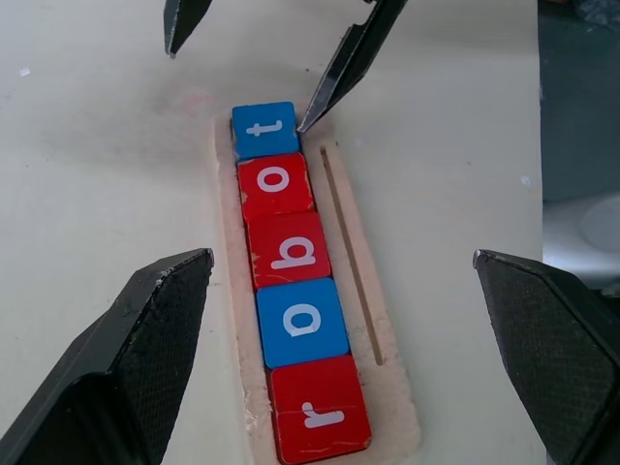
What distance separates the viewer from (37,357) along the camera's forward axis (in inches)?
5.49

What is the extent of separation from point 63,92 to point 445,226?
0.672 feet

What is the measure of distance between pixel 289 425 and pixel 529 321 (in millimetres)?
86

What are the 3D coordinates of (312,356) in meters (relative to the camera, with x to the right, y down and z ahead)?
(0.001, 0.044, 0.138)

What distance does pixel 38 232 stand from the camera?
16.3cm

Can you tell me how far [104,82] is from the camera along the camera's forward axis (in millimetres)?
203

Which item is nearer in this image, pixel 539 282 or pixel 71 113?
pixel 539 282

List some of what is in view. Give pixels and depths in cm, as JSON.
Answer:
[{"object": "wooden tray", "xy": [355, 239], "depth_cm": 16.6}]

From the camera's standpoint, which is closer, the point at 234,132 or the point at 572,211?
the point at 234,132

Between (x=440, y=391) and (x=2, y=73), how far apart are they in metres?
0.257

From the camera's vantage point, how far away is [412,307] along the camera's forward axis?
0.157 m

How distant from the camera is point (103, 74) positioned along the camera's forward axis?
20.5cm

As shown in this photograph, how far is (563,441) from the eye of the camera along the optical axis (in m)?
0.068

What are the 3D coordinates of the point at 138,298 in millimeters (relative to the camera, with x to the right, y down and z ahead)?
(-32, 12, 71)

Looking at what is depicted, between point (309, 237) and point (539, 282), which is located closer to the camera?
point (539, 282)

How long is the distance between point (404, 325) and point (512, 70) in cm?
17.5

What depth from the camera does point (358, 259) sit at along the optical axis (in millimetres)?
163

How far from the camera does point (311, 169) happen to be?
0.182 metres
